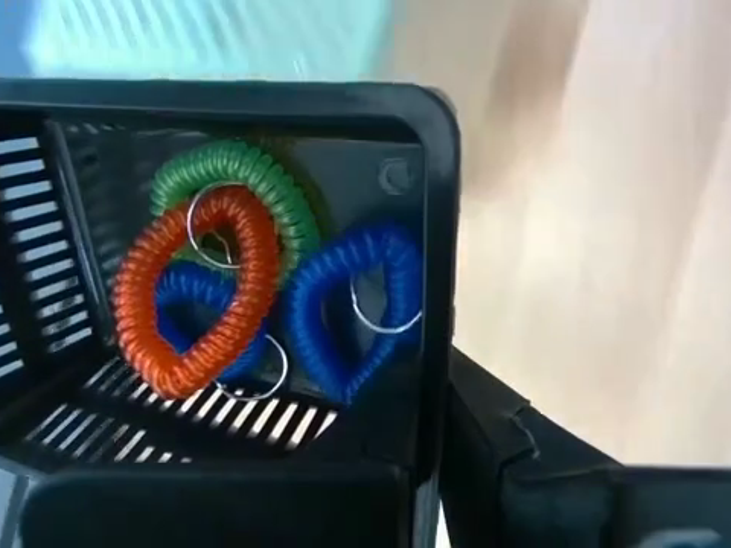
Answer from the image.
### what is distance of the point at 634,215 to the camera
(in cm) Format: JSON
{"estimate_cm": 28.8}

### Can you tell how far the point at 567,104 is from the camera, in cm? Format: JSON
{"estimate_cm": 30.9}

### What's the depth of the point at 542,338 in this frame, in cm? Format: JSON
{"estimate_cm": 30.3}

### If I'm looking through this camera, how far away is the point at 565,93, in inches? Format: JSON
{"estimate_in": 12.2}

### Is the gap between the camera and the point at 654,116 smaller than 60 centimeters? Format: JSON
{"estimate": true}

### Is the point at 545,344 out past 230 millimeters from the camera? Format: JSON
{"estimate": true}

